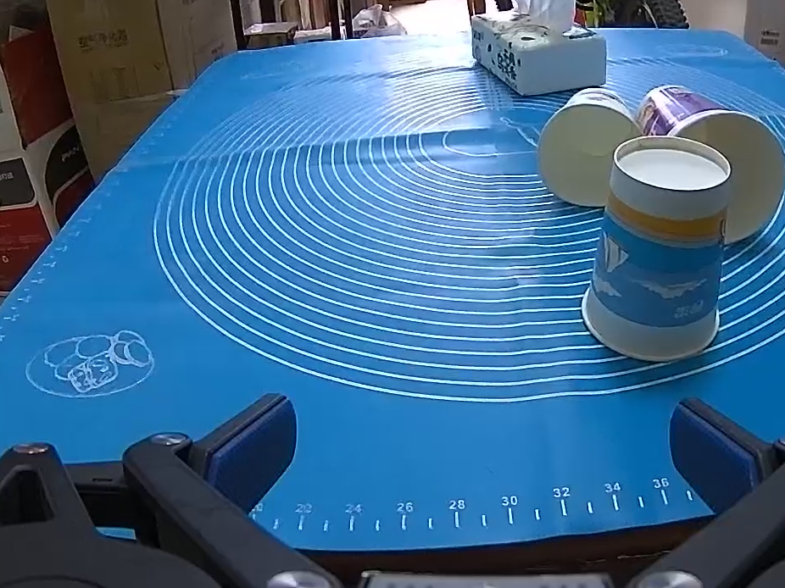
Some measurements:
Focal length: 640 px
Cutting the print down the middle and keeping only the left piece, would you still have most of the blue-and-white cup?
No.

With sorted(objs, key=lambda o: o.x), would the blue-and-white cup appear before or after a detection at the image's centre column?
After.

